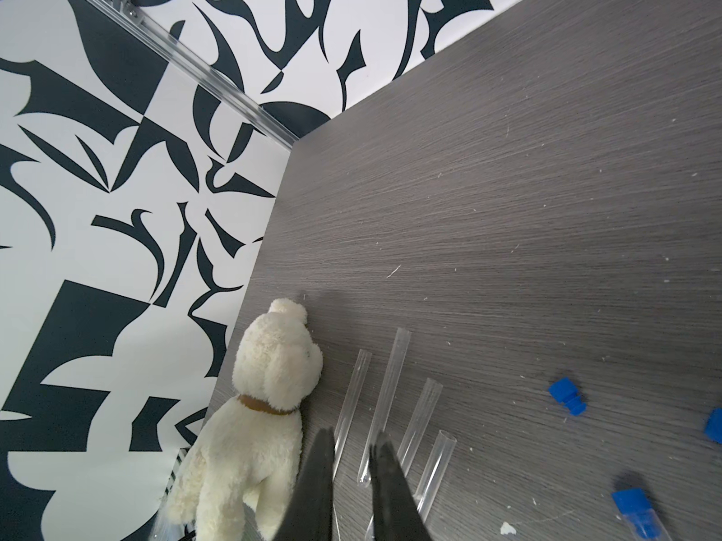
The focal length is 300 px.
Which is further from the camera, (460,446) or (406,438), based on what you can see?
(406,438)

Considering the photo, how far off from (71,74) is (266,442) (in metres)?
0.673

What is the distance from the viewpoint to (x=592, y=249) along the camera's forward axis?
233mm

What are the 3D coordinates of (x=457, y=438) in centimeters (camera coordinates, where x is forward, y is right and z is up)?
(25.8, 8.3, -13.5)

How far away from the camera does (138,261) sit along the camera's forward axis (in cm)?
60.0

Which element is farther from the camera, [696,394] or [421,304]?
[421,304]

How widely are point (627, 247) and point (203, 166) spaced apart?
74.8 centimetres

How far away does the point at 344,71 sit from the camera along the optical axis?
0.588 metres

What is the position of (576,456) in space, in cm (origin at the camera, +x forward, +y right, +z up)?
(19.9, 14.4, -11.5)

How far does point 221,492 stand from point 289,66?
26.41 inches

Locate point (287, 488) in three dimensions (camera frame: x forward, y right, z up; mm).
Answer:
(357, -87, -241)

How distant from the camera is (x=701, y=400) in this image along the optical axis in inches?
6.65

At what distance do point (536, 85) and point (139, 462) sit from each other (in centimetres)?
86.2

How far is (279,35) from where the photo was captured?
1.843 ft

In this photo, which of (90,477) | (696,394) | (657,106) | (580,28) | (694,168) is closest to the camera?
(696,394)

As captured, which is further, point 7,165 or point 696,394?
point 7,165

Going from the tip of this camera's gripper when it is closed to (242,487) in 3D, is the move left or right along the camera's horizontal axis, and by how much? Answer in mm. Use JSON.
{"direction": "left", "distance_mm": 127}

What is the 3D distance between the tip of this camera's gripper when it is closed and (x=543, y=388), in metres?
0.190

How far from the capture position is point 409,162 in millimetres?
438

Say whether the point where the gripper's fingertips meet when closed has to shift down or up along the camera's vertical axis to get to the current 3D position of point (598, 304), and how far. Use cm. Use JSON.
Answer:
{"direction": "up", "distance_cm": 2.9}

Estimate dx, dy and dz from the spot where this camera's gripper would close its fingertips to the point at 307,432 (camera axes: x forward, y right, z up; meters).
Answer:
(0.302, -0.072, -0.147)

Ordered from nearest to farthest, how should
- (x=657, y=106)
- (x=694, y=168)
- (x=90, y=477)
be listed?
(x=694, y=168) < (x=657, y=106) < (x=90, y=477)

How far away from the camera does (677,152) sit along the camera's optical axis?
216 mm

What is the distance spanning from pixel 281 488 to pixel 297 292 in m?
0.275

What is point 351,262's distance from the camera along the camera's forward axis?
45.8 cm

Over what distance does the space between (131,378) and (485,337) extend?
65.3cm

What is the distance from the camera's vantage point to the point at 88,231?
1.805 feet
